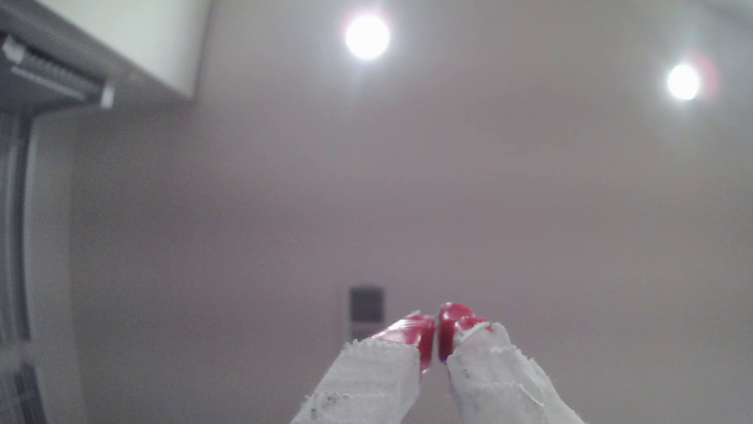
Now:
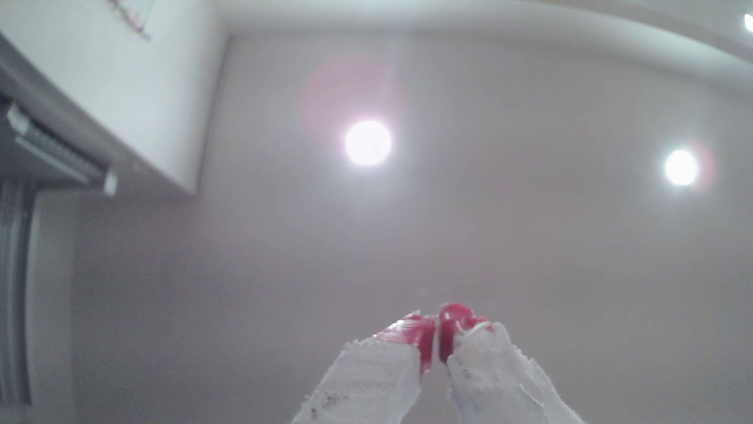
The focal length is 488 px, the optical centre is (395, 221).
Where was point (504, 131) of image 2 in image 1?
[506, 28]
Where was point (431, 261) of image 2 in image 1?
[432, 154]
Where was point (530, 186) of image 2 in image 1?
[532, 83]
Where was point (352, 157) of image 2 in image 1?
[352, 52]
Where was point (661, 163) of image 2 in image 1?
[663, 77]
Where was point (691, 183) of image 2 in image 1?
[694, 97]
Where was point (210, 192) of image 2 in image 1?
[208, 94]
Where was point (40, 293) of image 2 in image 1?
[38, 218]
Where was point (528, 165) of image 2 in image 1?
[531, 62]
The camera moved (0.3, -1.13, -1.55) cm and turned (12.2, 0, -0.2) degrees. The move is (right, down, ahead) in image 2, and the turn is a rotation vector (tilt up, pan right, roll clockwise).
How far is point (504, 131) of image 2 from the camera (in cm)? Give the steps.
Same point in image 1: (506, 28)
Lens distortion: too large to triangulate
Depth by eye ≈ 135.9 cm
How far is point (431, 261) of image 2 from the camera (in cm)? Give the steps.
Same point in image 1: (432, 154)
Lens distortion: small
With the camera's turn undone = (432, 154) rotated by (-12.2, 0, 0.2) degrees = (432, 259)
Shift in y = 259 - 261 = -2 px, too small to triangulate
Depth by eye ≈ 130.3 cm
